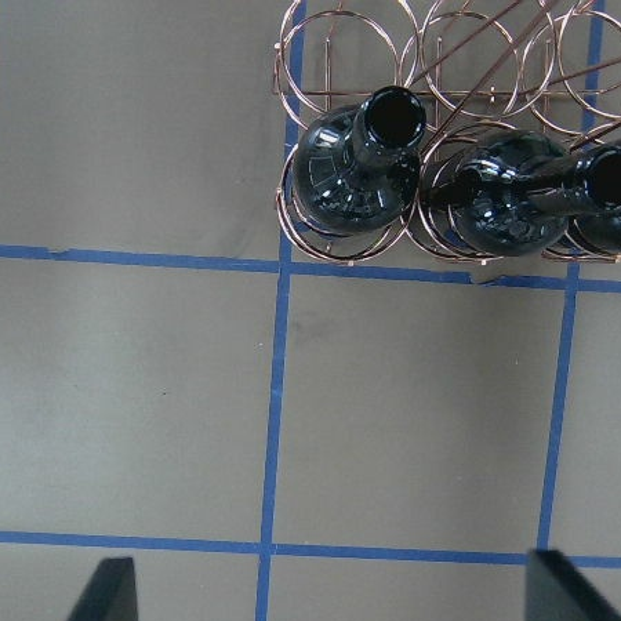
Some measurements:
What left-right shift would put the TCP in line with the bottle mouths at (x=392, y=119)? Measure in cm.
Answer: Something like 3 cm right.
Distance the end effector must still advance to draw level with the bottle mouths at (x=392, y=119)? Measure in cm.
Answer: The bottle mouths at (x=392, y=119) is 12 cm ahead.
